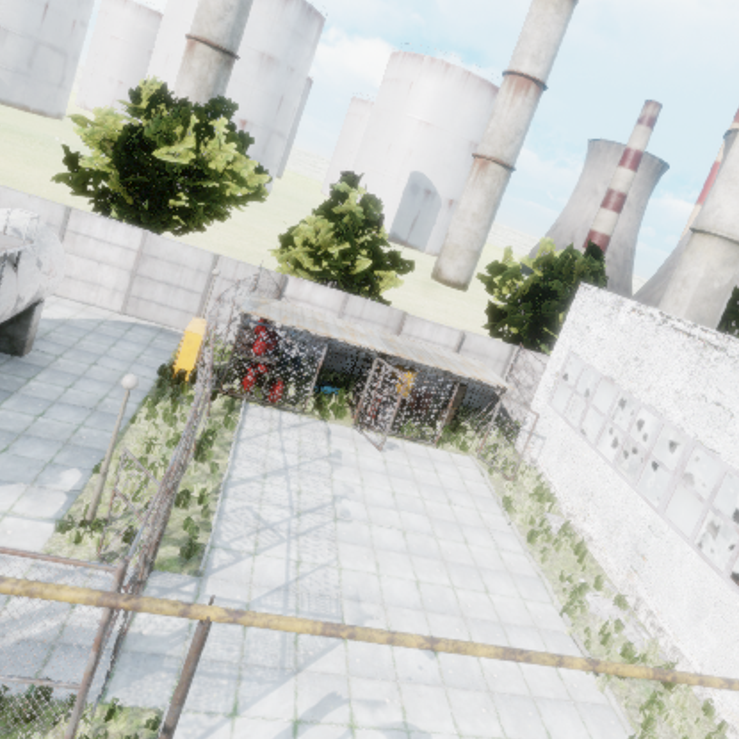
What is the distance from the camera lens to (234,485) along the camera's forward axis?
16330 millimetres

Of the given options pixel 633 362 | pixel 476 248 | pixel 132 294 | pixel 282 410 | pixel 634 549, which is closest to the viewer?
pixel 634 549

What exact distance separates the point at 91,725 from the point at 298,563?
5228 mm

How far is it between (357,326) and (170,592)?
13.7 metres

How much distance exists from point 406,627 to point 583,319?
14386 millimetres

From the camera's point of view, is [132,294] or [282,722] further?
[132,294]

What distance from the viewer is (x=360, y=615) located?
13.2m

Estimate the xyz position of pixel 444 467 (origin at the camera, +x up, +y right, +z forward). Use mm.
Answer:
(-3492, 2874, 21478)

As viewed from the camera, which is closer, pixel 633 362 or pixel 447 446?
pixel 633 362

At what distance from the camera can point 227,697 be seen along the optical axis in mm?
10602

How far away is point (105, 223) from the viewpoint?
24.1 meters

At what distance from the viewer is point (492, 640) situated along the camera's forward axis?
13.7m

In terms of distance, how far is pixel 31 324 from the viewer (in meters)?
18.9

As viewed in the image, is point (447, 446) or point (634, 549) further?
point (447, 446)

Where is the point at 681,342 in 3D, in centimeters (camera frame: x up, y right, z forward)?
(85, 977, 1680)

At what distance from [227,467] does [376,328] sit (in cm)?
1170

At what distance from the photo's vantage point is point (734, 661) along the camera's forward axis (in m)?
13.2

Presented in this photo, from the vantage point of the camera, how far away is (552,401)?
2498cm

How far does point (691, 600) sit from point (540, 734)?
5860 millimetres

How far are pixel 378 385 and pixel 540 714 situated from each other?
11.9 meters

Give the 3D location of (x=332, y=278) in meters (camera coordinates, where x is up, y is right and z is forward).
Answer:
(4.54, -1.70, 27.76)

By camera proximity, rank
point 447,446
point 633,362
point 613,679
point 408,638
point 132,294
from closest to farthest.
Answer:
point 408,638, point 613,679, point 633,362, point 447,446, point 132,294

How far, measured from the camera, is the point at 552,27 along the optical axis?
205 ft
